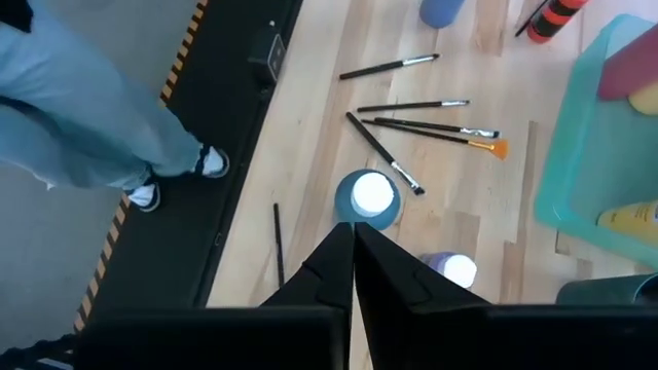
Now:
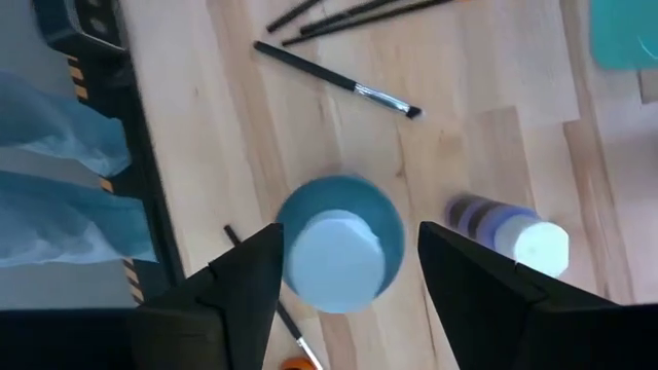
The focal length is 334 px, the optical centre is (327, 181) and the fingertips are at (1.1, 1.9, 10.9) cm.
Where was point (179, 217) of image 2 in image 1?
[250, 184]
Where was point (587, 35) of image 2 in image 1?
[535, 197]
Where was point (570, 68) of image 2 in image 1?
[518, 210]
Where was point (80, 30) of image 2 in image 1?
[268, 63]
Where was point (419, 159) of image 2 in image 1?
[411, 221]
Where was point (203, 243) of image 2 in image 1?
[256, 205]
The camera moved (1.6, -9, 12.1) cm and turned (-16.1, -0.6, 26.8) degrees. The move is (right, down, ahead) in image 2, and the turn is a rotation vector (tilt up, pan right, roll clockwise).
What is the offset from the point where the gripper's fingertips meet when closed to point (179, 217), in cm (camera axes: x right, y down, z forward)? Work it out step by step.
In image 1: (250, 184)
Lens distortion: small
With the camera's turn undone = (250, 184) rotated by (16.1, 0.6, -26.8) degrees = (240, 127)
Parallax in y = 127 − 217 = -90 px
Pixels from centre = 127 − 181 = -54 px
Depth = (focal length × move down − pixels from centre × move ahead) / parallax = (334 × (-9) − (-54) × 12.1) / (-90) = (-3006 − (-653.4)) / (-90) = -2352.6 / (-90) = 26.1 cm
Right of the camera = (x − centre x) × depth / focal length = (179 − 327) × 26.1 / 334 = -11.6 cm
Down from the camera = (y − centre y) × depth / focal length = (217 − 181) × 26.1 / 334 = 2.8 cm
From the fingertips = (right, down, depth) − fingertips = (-11.6, 2.8, 26.1) − (1.1, 1.9, 10.9) = (-12.7, 0.9, 15.2) cm
Between the fingers? no
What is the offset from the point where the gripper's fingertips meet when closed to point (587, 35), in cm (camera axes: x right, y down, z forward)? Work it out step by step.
In image 1: (535, 197)
Lens distortion: small
With the camera's turn undone = (535, 197) rotated by (16.1, 0.6, -26.8) degrees = (515, -1)
Parallax in x = 515 − 587 = -72 px
Pixels from centre = 515 − 327 = 188 px
Depth = (focal length × move right − pixels from centre × move ahead) / parallax = (334 × 1.6 − 188 × 12.1) / (-72) = (534.4 − 2274.8) / (-72) = -1740.4 / (-72) = 24.2 cm
Right of the camera ≈ 19.1 cm
Down from the camera ≈ -10.7 cm
From the fingertips = (right, down, depth) − fingertips = (19.1, -10.7, 24.2) − (1.1, 1.9, 10.9) = (18.0, -12.6, 13.3) cm
Between the fingers? no
